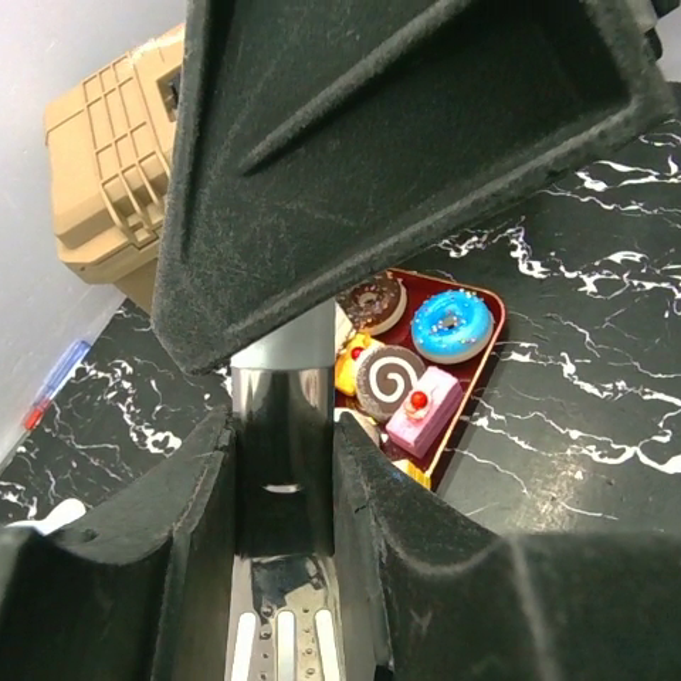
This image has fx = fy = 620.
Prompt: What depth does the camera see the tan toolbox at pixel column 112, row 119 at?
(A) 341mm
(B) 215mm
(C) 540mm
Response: (C) 540mm

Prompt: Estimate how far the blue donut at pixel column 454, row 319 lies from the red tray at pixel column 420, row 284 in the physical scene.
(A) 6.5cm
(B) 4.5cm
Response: (A) 6.5cm

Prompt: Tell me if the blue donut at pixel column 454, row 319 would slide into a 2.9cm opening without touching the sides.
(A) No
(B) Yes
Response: (A) No

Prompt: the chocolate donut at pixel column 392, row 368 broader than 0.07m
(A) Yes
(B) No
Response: (B) No

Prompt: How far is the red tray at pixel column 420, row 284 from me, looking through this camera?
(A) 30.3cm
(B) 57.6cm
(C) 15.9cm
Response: (B) 57.6cm

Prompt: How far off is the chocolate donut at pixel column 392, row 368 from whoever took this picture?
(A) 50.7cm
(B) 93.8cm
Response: (A) 50.7cm

